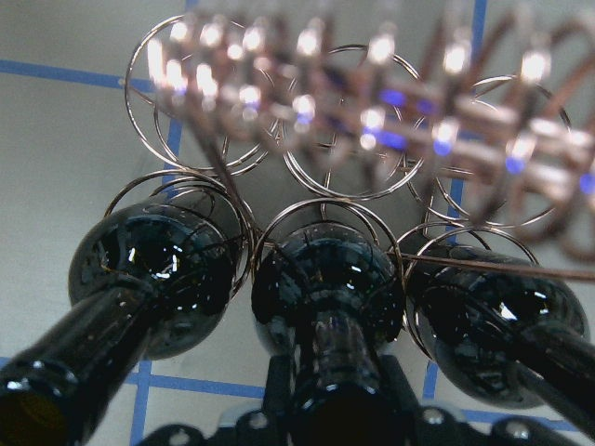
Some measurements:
<question>How much should the claw move across and up or down to aim at the bottle near column 327, row 293 (mm)? Roughly is fine. Positive means right and down.</question>
<answer>(-1, -29)</answer>
<question>Along the gripper's forward direction, how far do the fingertips have left to the bottle near column 327, row 293 (mm)? Roughly is fine.</question>
<answer>18</answer>
